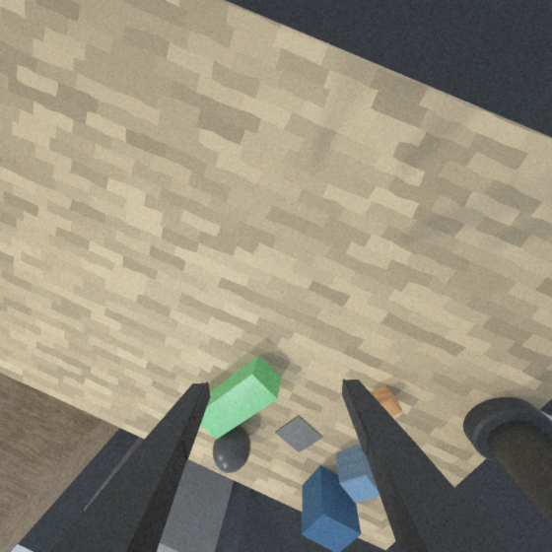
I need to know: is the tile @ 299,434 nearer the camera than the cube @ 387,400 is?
no

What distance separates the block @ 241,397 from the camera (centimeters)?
around 28.0 centimeters

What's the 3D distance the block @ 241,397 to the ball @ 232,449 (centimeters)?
around 8.6 centimeters

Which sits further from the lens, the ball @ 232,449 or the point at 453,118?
the ball @ 232,449

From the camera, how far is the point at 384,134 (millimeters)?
around 214 millimeters

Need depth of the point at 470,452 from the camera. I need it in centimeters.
around 30.0 centimeters

